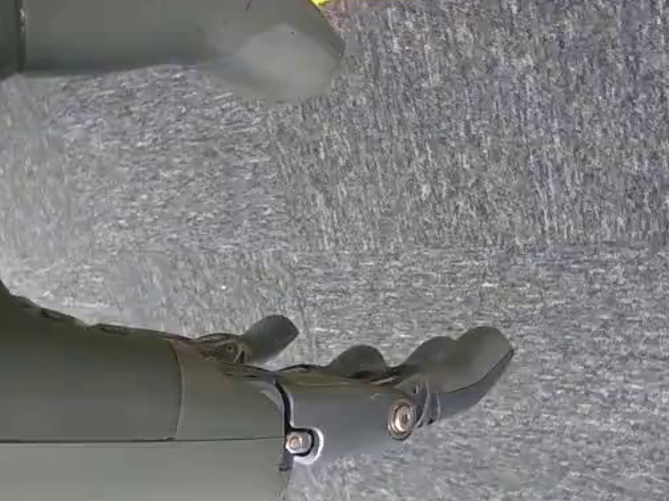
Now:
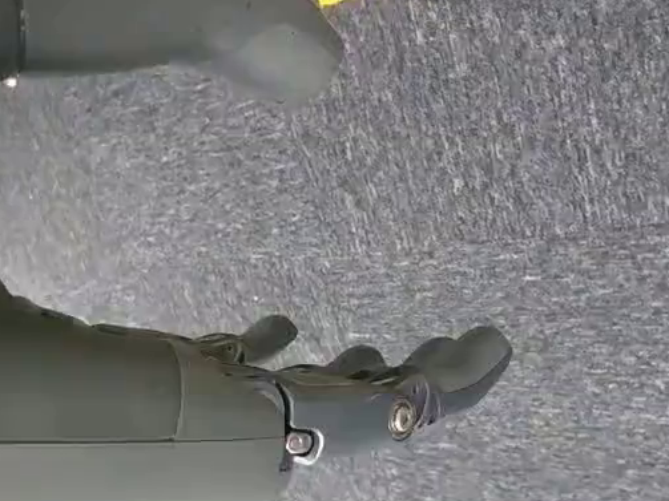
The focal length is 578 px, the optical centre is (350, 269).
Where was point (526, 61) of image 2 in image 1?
[495, 77]
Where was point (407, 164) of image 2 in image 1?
[378, 167]
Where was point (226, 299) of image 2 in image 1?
[195, 287]
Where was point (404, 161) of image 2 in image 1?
[375, 164]
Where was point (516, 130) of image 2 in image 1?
[483, 143]
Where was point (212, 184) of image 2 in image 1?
[186, 172]
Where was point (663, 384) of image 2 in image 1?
[606, 393]
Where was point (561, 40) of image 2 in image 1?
[530, 60]
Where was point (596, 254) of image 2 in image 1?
[552, 266]
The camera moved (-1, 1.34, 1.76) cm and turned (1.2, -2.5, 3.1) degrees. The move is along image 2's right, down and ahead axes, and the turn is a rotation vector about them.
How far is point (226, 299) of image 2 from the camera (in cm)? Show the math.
In image 1: (195, 287)
Lens distortion: small
Corrected for the turn = (195, 287) rotated by (-1.2, 2.5, -3.1) degrees = (223, 306)
Disparity in y = 306 − 299 = 7 px, too small to triangulate
Estimated depth ≈ 94.6 cm
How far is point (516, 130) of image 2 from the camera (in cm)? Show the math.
In image 1: (483, 143)
Lens distortion: small
Corrected for the turn = (483, 143) rotated by (-1.2, 2.5, -3.1) degrees = (502, 147)
Disparity in y = 147 − 130 = 17 px
Pixels from centre = 147 − 269 = -122 px
Depth = (focal length × move down − pixels from centre × move ahead) / disparity = (578 × 1.34 − (-122) × 1.76) / 17 = (774.52 − (-214.72)) / 17 = 989.24 / 17 = 58.2 cm
